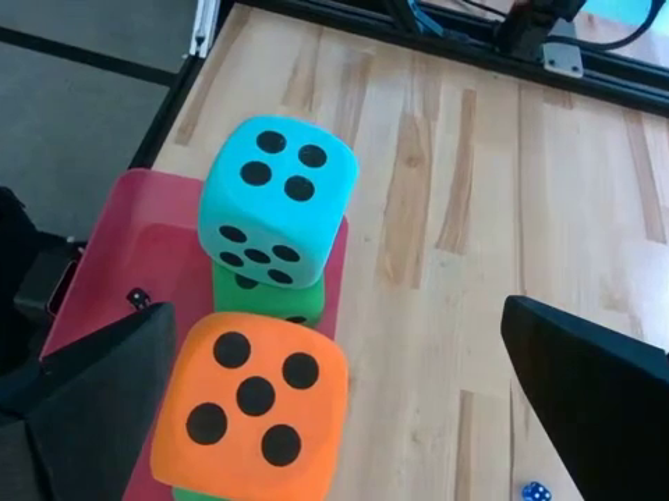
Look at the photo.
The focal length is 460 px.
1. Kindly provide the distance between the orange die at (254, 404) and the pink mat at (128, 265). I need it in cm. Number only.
23.0
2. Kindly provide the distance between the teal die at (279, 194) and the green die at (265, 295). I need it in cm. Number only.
8.4
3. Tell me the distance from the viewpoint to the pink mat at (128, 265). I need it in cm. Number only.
38.1
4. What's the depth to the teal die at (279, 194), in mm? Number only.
249
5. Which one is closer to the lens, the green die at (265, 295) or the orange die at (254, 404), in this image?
orange die
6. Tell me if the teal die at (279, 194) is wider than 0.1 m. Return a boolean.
False
